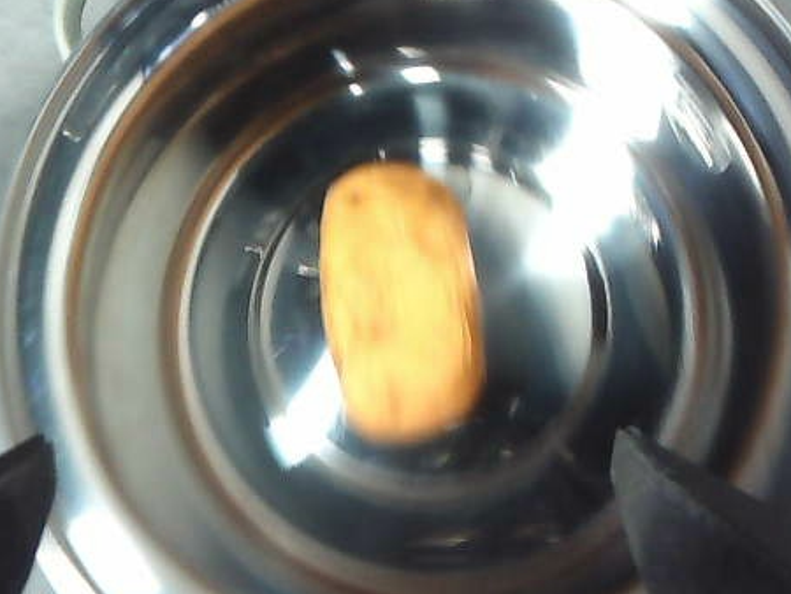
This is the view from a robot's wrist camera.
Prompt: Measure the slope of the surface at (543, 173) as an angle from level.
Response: 66 degrees

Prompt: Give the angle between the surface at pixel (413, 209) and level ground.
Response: 23 degrees

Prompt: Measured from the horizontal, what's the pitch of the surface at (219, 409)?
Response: 62 degrees

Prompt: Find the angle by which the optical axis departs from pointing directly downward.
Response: 12 degrees

